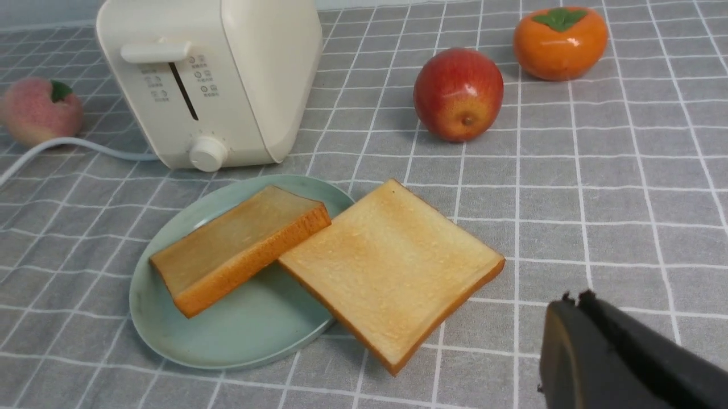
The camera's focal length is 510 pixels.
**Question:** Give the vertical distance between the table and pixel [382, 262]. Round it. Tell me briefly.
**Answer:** Its height is 3 cm.

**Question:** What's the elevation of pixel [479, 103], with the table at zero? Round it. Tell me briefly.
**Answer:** Its height is 5 cm.

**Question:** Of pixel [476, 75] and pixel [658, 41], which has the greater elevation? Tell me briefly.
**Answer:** It's pixel [476, 75].

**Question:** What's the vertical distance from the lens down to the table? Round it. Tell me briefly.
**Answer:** It's 31 cm up.

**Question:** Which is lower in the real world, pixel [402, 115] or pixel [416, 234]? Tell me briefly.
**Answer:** Pixel [402, 115] is lower.

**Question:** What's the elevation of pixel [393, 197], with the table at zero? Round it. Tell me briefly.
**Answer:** Its height is 4 cm.

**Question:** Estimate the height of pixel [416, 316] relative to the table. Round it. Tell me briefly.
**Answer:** It's 3 cm up.

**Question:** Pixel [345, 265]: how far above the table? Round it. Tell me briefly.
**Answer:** Its height is 4 cm.

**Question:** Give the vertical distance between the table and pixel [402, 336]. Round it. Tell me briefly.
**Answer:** Its height is 3 cm.

